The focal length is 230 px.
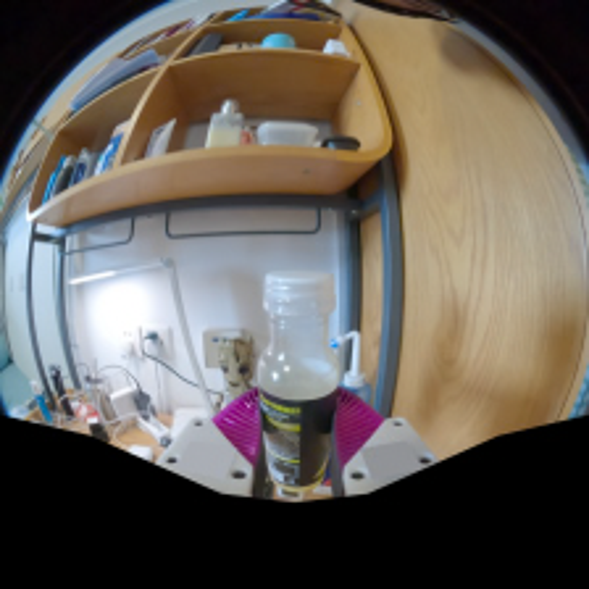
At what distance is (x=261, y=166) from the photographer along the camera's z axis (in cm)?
29.3

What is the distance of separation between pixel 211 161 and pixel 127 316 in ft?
1.51

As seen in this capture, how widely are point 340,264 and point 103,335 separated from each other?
0.68 metres

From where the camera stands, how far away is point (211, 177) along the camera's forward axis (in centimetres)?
30.7

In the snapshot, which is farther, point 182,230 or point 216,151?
point 182,230

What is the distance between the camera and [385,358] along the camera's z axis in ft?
1.13

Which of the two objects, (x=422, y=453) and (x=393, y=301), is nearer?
(x=422, y=453)

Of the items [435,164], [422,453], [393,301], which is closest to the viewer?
[422,453]

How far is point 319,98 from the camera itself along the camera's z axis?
39.8cm

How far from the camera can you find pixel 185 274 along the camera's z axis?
1.636 feet

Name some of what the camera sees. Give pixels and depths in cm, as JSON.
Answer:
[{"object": "wall", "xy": [145, 295], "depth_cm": 48.5}]

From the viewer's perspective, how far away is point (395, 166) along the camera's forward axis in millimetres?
330

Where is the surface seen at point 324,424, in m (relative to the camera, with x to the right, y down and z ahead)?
(0.015, 0.068, 0.104)

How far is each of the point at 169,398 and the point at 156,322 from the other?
21.1 centimetres

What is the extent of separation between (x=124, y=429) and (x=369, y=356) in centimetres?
61.4

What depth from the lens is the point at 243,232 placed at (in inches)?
20.09

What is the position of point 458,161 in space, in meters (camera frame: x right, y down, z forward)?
(0.197, -0.159, 0.186)

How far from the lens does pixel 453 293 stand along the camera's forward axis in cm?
23.1
